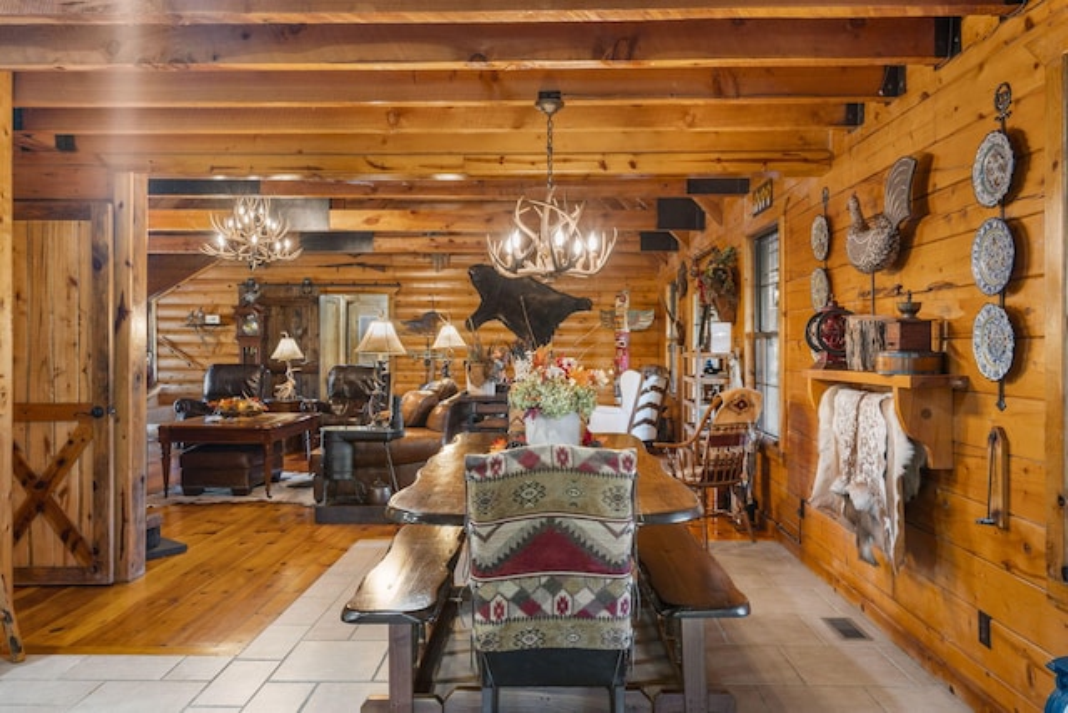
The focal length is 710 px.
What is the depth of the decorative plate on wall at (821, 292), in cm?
385.0
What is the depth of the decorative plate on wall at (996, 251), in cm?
229.9
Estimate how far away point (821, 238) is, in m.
3.861
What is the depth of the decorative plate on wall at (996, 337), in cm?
231.0
